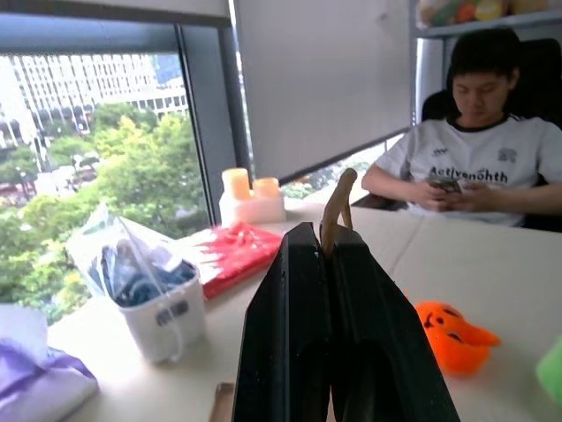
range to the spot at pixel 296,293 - 6.5 cm
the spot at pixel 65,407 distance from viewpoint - 32.9 cm
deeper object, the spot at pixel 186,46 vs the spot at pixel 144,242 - the spot at pixel 186,46
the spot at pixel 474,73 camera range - 88.6 cm
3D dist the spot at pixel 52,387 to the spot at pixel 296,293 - 38.9 cm
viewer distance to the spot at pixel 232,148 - 108.8 cm
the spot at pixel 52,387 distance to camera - 33.7 cm
